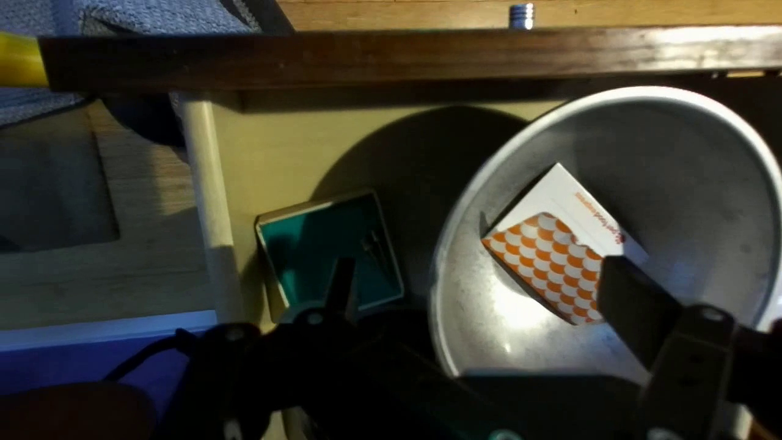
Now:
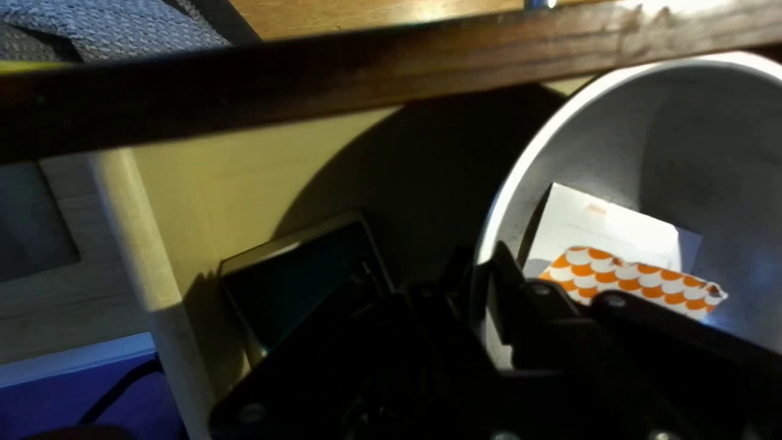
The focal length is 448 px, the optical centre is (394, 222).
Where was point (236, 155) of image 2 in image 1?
[282, 130]
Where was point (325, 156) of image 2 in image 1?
[352, 140]
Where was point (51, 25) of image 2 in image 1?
[130, 22]
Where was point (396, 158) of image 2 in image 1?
[410, 148]
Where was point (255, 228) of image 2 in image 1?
[290, 191]
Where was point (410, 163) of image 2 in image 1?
[421, 154]
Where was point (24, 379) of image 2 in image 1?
[52, 342]
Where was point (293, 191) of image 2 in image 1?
[323, 165]
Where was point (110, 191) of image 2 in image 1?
[195, 130]
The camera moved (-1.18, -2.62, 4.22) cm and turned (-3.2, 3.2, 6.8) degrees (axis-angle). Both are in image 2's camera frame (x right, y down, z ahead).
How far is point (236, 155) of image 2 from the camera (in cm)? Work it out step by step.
In image 1: (282, 130)
Lens distortion: small
Without the rotation = (282, 130) rotated by (3.2, -3.2, -6.8) degrees = (241, 118)
Disparity in y = 118 − 155 = -37 px
Pixels from centre = 118 − 222 = -104 px
Depth = (focal length × move down − pixels from centre × move ahead) / disparity = (448 × (-2.62) − (-104) × 4.22) / (-37) = (-1173.76 − (-438.88)) / (-37) = -734.88 / (-37) = 19.9 cm
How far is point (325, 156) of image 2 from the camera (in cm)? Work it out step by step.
In image 1: (352, 140)
Lens distortion: small
Without the rotation = (352, 140) rotated by (3.2, -3.2, -6.8) degrees = (315, 120)
Disparity in y = 120 − 156 = -36 px
Pixels from centre = 120 − 222 = -102 px
Depth = (focal length × move down − pixels from centre × move ahead) / disparity = (448 × (-2.62) − (-102) × 4.22) / (-36) = (-1173.76 − (-430.44)) / (-36) = -743.32 / (-36) = 20.6 cm
